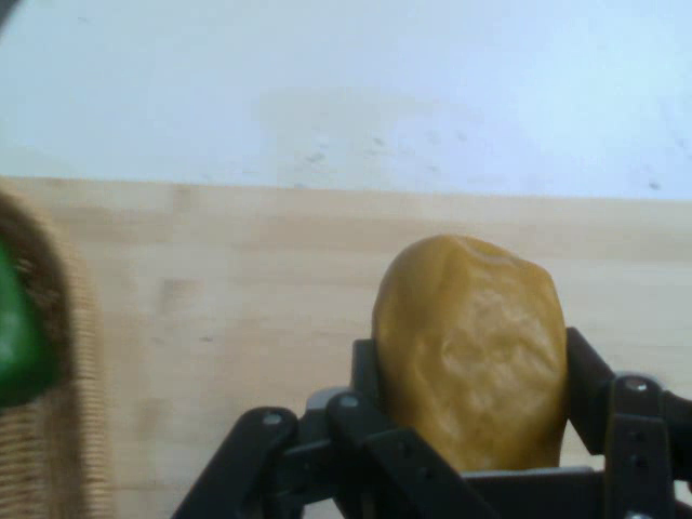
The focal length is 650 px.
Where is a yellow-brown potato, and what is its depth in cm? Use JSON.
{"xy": [469, 353], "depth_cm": 15.1}
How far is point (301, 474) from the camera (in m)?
0.128
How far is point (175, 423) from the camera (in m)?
0.356
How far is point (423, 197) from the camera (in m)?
0.437
